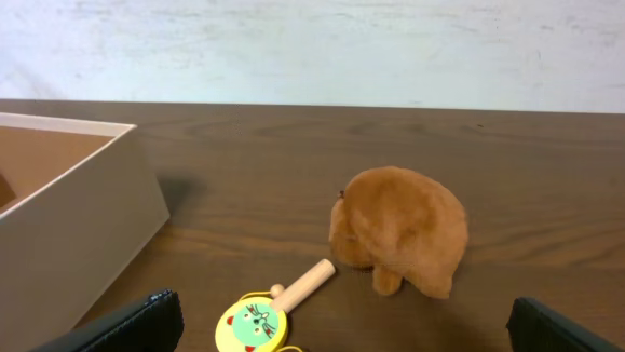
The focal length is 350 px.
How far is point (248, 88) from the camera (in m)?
0.583
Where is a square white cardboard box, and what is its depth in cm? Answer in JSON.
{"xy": [84, 211], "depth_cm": 25.1}
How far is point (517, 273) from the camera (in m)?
0.296
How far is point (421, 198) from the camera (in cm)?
24.7
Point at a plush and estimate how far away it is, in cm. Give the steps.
Pixel: (399, 226)
Endpoints: (331, 209), (462, 255)
Apparent size = sqrt((462 - 331)^2 + (255 - 209)^2) = 139 px
Real size: about 10.6 cm
Distance = focal length * real size / apparent size = 350 * 10.6 / 139 = 26.7 cm
